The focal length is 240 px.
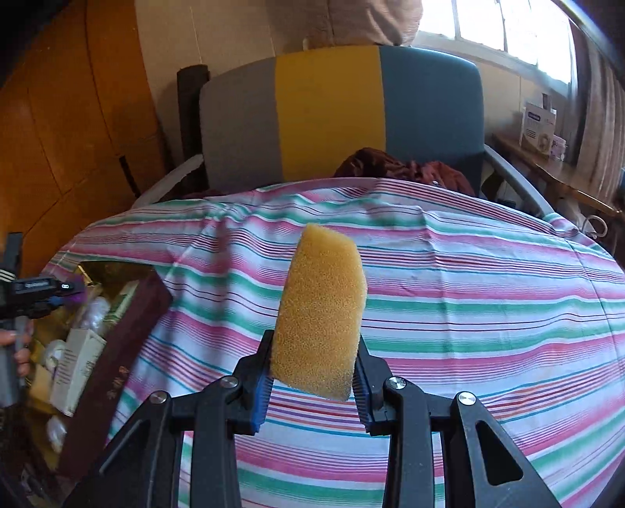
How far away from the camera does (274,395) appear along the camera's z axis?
17.5 cm

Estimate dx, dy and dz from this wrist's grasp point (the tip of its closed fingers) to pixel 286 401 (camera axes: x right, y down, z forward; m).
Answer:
(-0.021, 0.065, 0.043)

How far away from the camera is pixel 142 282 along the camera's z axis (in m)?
0.211

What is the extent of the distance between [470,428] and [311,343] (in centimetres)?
6.3

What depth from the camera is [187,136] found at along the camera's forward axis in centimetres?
90.4

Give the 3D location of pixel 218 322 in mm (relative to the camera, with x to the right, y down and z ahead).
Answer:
(-92, 49, 225)

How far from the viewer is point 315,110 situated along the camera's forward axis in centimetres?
68.8

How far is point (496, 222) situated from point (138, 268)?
530mm

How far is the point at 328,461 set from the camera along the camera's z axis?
13.4 cm

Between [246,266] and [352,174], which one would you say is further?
[352,174]

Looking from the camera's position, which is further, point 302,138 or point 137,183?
point 137,183

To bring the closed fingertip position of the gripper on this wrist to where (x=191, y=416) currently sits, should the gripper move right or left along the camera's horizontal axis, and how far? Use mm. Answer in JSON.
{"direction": "left", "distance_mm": 39}

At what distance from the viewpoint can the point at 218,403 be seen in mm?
65

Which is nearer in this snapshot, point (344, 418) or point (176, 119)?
point (344, 418)

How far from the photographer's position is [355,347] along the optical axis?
3.46 inches

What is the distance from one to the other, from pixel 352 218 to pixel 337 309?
0.859ft

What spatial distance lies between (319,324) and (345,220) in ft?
0.857

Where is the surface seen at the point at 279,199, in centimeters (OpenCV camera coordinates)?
(-5.1, -11.8, 37.3)

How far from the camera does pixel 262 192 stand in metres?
0.482

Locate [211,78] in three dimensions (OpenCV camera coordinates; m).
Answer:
(-0.474, -0.931, 0.788)

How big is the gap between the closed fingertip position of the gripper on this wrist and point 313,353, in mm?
45

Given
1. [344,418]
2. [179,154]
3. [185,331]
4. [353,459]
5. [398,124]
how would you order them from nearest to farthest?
[353,459] → [344,418] → [185,331] → [398,124] → [179,154]

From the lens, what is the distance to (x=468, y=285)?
0.751ft

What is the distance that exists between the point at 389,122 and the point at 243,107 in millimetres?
541

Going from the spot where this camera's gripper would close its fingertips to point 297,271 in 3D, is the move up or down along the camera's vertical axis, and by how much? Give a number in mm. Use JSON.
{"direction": "up", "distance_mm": 37}

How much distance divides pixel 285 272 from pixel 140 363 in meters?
0.200

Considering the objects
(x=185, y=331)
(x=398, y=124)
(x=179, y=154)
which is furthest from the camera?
(x=179, y=154)
